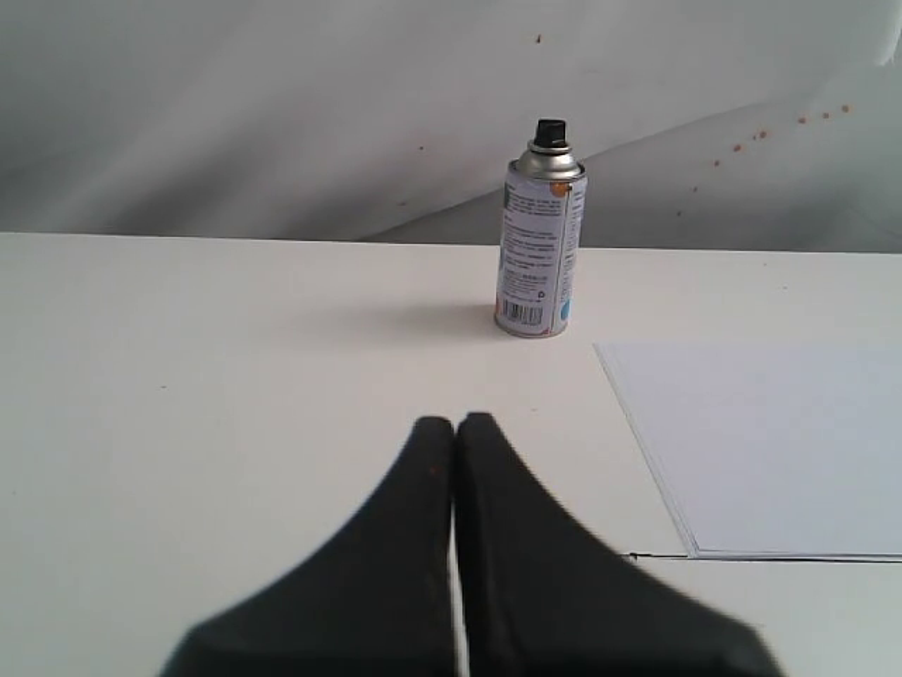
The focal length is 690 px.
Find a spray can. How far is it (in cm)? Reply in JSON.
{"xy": [546, 182], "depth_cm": 48.4}
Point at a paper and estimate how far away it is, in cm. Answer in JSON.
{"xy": [771, 443], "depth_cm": 44.7}
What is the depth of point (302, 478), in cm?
40.4
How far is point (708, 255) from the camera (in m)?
0.705
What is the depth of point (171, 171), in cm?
74.2
